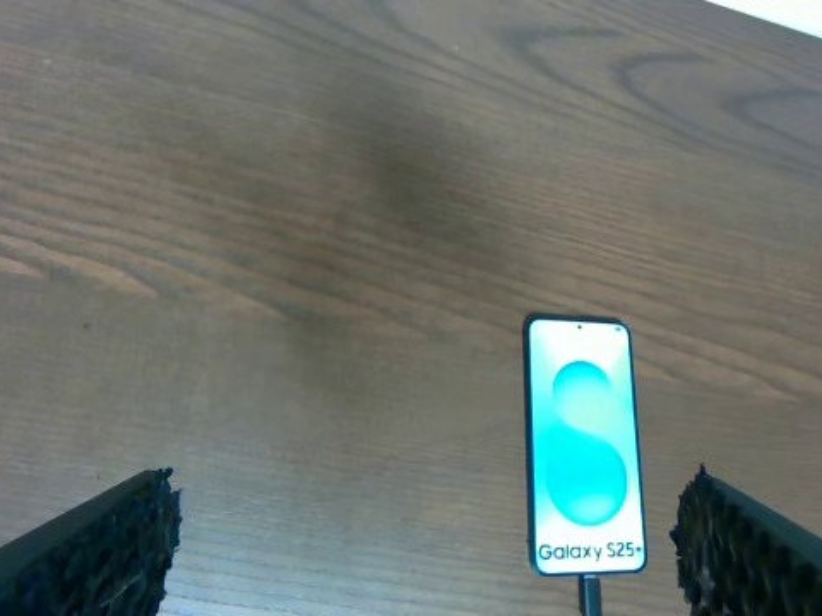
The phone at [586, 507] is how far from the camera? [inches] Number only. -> 13.5
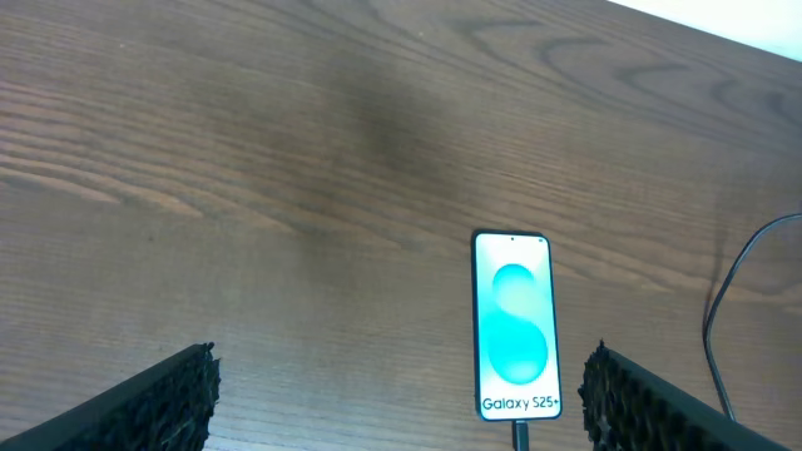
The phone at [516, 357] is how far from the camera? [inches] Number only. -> 13.6
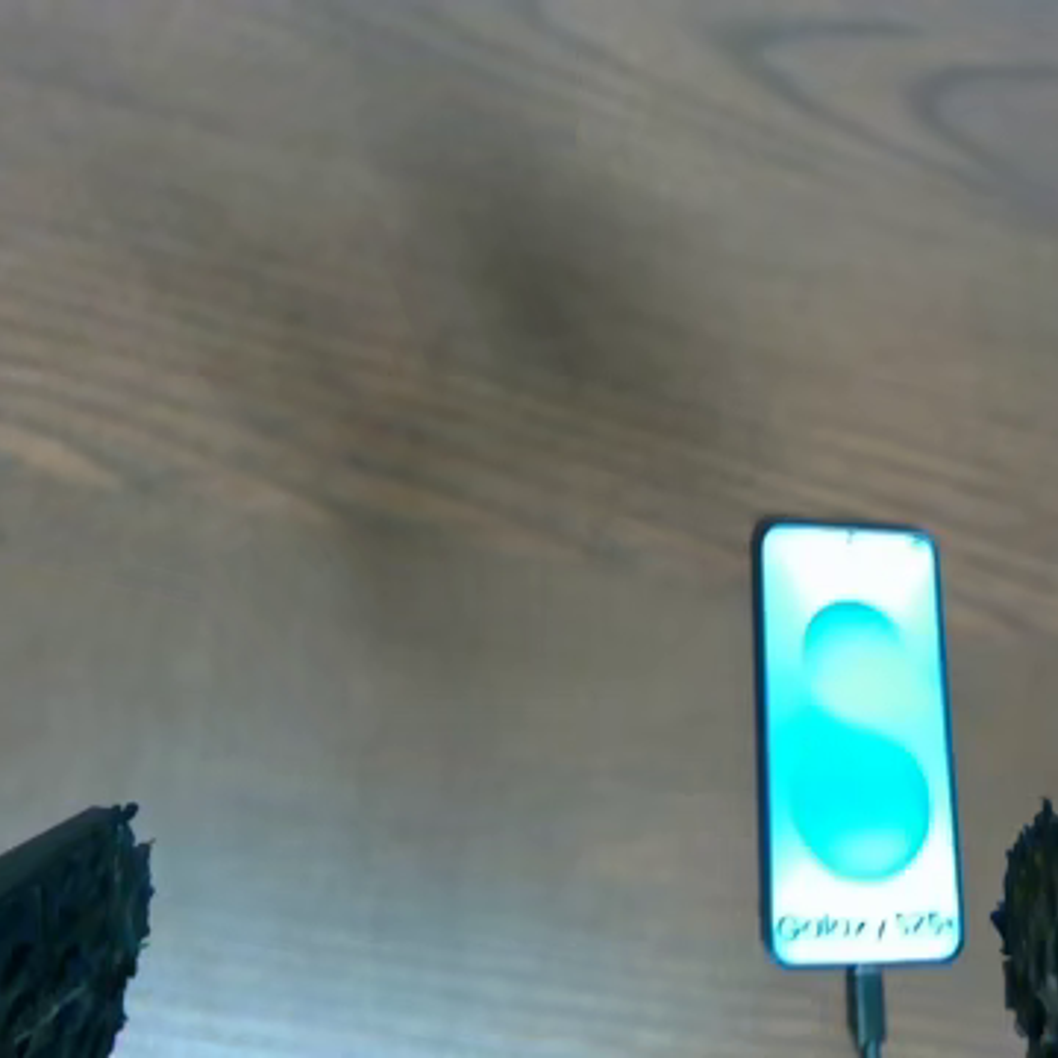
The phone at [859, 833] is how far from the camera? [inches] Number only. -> 13.5
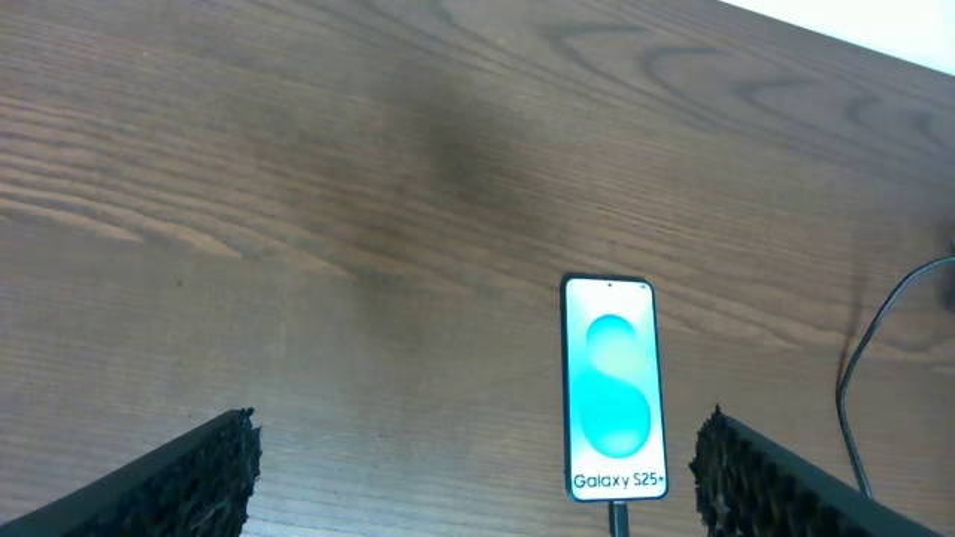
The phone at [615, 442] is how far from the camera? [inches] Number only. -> 13.5
